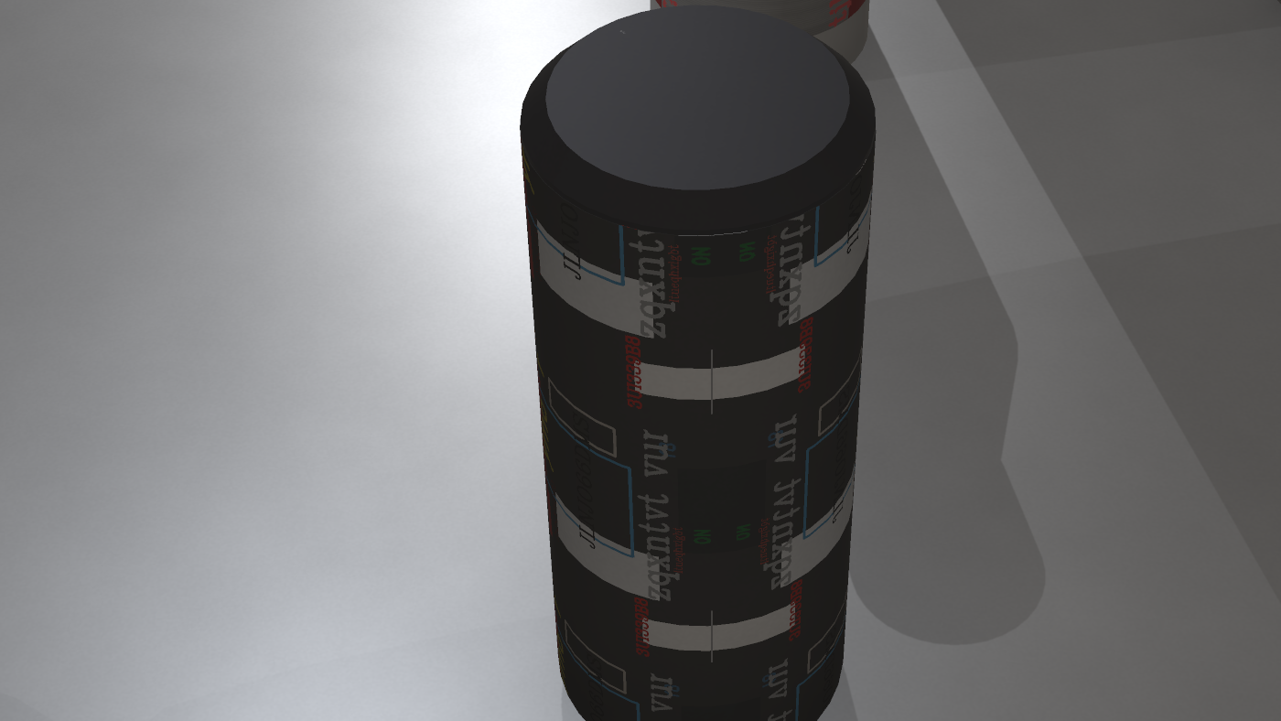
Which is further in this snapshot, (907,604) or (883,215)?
(883,215)

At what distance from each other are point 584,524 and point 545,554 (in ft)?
0.251

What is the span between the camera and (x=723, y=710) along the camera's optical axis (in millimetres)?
402

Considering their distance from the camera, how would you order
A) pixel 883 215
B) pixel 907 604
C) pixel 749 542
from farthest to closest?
pixel 883 215 → pixel 907 604 → pixel 749 542

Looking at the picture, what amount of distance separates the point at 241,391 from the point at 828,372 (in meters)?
0.175

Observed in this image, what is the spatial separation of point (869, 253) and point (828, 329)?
0.559 ft

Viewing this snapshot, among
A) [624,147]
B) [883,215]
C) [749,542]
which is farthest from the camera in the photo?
[883,215]

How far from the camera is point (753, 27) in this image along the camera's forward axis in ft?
1.162

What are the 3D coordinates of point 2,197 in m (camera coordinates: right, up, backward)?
(-0.149, 0.038, -0.540)

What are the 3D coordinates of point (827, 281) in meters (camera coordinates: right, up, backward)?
(0.028, 0.012, -0.344)

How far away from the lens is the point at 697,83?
0.344m

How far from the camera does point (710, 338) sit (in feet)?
1.118

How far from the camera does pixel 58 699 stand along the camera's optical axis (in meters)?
0.433

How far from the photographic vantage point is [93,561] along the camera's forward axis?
1.501ft

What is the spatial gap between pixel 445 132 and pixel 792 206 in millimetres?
238

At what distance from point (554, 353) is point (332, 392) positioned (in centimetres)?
14.0

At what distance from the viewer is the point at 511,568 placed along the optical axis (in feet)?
1.489

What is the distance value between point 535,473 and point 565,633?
0.218 ft

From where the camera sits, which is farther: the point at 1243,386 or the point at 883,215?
the point at 883,215

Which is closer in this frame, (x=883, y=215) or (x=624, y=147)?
(x=624, y=147)

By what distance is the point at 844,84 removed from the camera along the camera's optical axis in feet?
1.127

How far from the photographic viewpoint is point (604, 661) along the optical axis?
40.2cm

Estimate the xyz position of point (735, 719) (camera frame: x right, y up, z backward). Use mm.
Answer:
(17, -63, -405)
